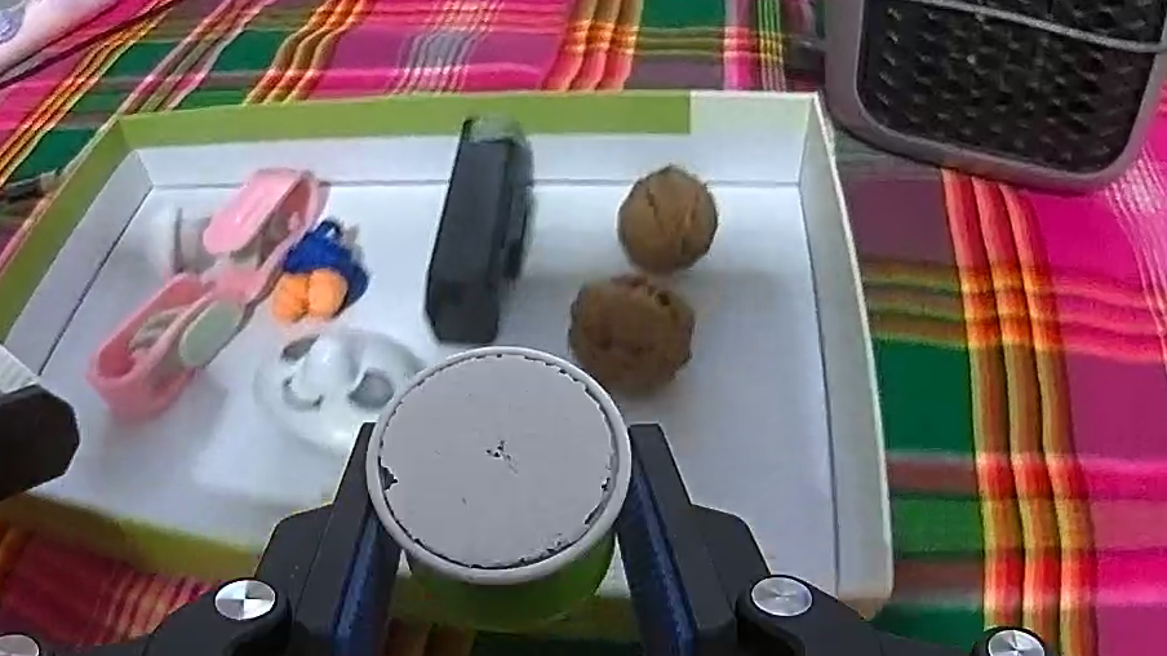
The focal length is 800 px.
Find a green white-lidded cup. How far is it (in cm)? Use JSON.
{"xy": [496, 468], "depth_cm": 9.7}
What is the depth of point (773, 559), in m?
0.158
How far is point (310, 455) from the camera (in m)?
0.196
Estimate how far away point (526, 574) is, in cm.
8.8
